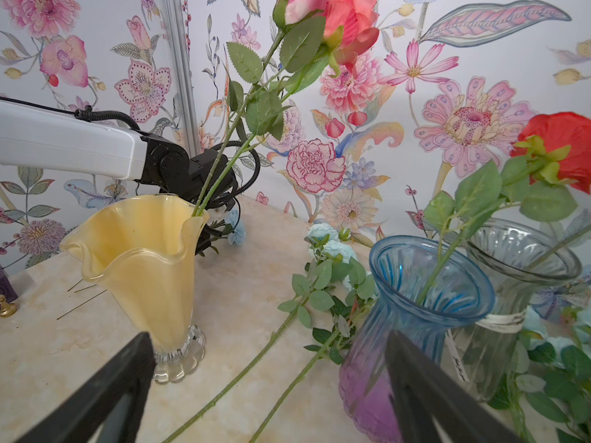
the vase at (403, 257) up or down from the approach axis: down
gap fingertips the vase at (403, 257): 22.7 cm
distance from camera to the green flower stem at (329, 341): 38.6 cm
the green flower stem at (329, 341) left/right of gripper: right
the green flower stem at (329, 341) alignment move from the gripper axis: right: 8.9 cm, down: 25.8 cm
